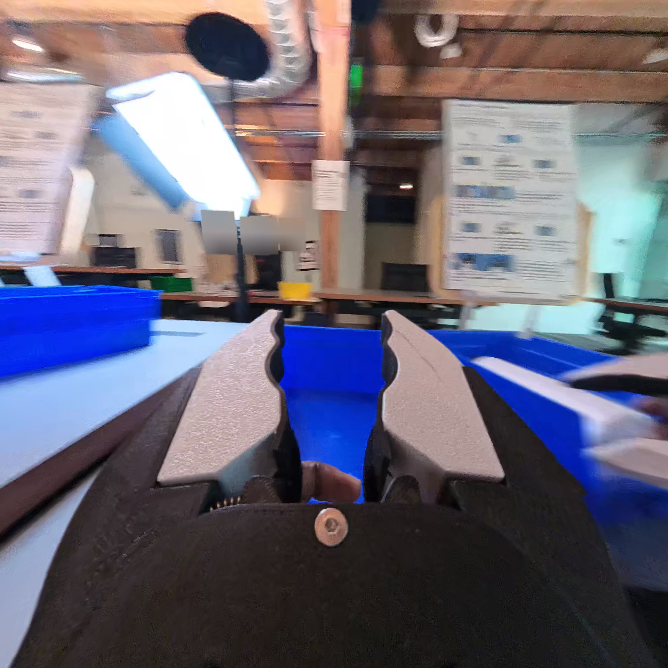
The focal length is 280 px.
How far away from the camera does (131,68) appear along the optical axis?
9.174 feet

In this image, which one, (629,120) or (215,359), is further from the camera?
(629,120)

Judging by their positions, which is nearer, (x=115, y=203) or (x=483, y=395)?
(x=483, y=395)

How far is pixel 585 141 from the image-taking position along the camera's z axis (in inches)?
163.32

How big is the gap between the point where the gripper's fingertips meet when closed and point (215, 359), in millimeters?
65

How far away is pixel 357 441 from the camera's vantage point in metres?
0.317

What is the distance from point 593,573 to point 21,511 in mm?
320

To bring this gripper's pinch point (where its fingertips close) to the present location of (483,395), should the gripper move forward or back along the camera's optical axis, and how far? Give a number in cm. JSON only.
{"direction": "back", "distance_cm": 6.3}

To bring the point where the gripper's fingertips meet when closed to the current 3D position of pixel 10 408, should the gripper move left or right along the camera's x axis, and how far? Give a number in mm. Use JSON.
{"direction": "left", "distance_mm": 333}

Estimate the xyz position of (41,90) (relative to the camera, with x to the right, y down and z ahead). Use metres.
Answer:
(-0.693, -0.577, 0.665)

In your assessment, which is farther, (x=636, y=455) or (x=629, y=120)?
(x=629, y=120)

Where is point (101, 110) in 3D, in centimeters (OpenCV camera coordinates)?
(-53.6, -51.5, 64.7)

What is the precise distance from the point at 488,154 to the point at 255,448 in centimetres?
77.0

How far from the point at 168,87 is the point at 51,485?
687 millimetres

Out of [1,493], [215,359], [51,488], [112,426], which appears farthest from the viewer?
[112,426]

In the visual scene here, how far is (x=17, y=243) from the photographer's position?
22.54 inches

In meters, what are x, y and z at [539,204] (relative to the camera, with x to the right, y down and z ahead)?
(0.435, -0.275, 0.595)

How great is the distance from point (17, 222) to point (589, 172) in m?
6.256

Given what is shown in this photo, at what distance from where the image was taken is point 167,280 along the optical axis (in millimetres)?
2002

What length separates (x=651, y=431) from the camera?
188 mm

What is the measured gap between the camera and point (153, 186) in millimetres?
723

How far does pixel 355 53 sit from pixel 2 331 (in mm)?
4503

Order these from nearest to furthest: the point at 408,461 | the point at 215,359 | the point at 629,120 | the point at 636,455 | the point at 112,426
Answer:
the point at 408,461 < the point at 215,359 < the point at 636,455 < the point at 112,426 < the point at 629,120

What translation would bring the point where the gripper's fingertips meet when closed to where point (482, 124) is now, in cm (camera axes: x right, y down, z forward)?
(33.0, -45.5, 47.6)

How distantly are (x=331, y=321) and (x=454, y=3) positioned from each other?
2.923 m

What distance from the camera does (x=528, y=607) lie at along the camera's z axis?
0.133 ft

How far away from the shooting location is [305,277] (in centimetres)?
372.6
